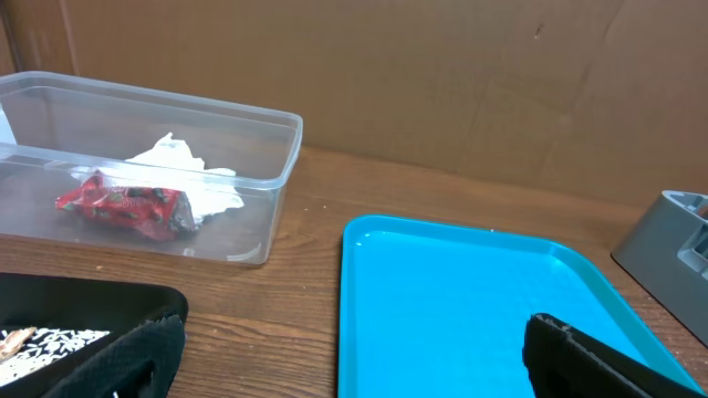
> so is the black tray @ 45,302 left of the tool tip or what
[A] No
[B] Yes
[B]
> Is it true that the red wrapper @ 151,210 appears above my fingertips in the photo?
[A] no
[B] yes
[B]
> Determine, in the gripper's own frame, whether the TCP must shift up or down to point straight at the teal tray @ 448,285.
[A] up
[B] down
[B]
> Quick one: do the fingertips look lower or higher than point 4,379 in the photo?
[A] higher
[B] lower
[A]
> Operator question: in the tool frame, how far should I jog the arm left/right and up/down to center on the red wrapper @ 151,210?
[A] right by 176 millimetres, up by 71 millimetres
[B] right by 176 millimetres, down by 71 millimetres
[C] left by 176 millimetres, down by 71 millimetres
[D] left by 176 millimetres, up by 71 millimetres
[C]
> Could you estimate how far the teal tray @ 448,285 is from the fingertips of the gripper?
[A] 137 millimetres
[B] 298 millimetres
[B]
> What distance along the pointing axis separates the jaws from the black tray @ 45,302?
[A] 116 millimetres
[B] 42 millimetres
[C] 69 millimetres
[A]
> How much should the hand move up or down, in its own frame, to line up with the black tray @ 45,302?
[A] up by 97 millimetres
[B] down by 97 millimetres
[B]
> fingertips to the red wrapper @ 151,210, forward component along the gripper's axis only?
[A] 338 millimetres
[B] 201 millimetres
[B]
